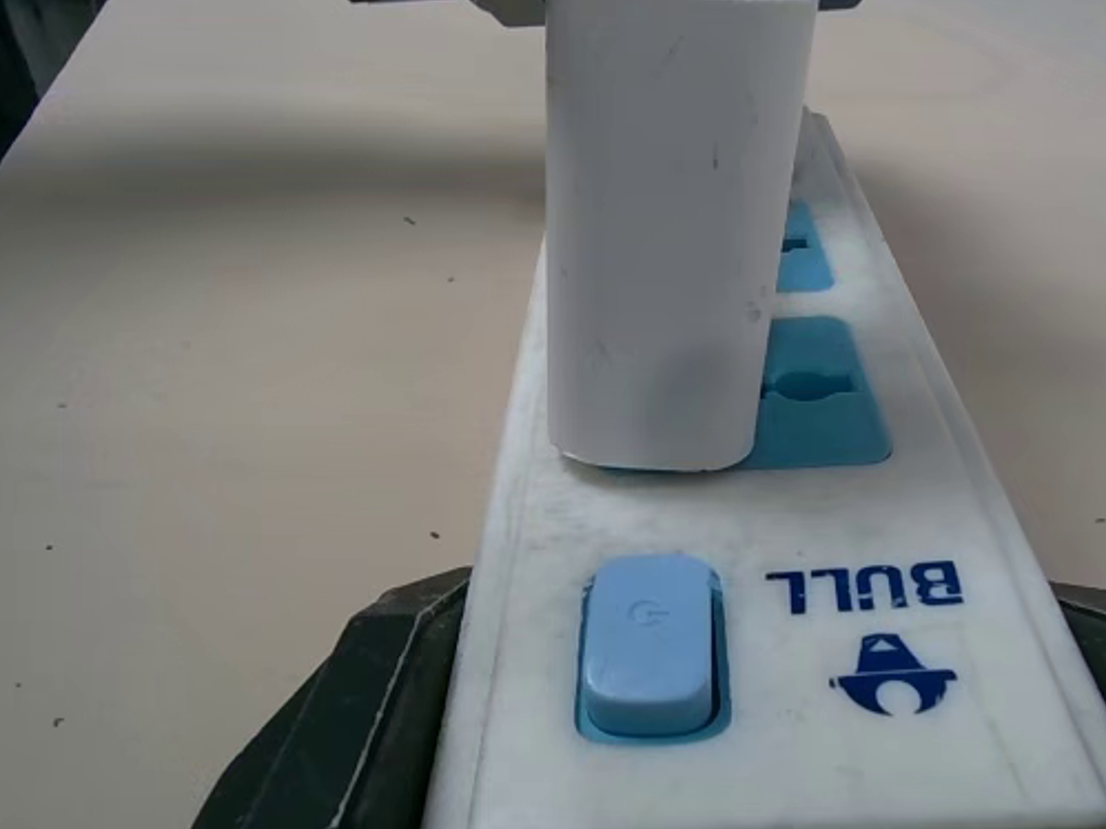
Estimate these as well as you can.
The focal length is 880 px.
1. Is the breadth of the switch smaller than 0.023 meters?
yes
